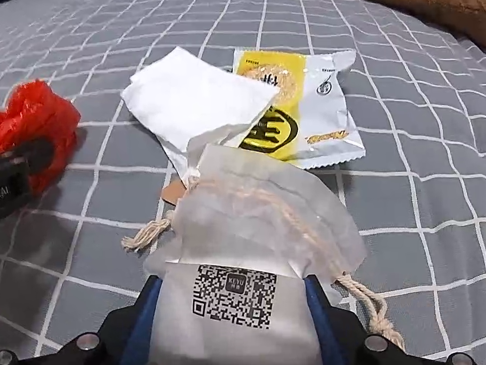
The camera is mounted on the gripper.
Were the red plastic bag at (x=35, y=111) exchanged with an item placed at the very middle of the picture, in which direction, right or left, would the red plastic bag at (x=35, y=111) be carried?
right
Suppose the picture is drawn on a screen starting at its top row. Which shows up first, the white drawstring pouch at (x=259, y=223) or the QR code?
the white drawstring pouch
